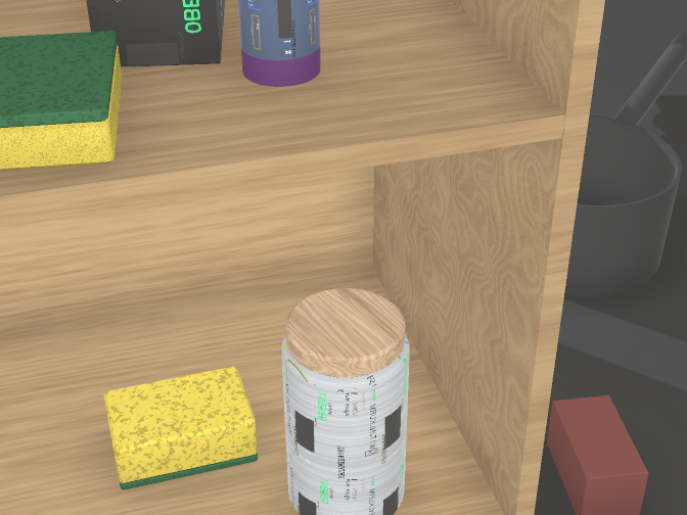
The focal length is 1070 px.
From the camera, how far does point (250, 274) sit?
36.57 inches

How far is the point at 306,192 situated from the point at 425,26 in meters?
0.290

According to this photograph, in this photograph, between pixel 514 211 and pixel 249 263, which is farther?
pixel 249 263

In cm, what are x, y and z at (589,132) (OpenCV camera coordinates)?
(23.7, -12.1, 103.4)

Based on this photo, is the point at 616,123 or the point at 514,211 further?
the point at 616,123

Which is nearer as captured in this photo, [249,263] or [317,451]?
[317,451]

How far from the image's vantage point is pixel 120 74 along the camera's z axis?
561 millimetres

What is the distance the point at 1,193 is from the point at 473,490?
40.6cm

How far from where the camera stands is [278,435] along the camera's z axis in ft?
2.580

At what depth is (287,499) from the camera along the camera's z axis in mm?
736

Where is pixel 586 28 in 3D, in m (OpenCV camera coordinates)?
(0.116, -0.109, 0.512)

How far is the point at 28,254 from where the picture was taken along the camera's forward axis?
85.8cm

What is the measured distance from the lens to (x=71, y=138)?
488mm

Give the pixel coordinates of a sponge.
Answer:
(49, 101)

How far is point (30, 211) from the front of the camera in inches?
19.06

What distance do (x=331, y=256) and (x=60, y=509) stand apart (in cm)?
33.0

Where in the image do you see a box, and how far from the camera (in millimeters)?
[596,457], 725 millimeters

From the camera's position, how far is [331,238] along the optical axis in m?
0.932
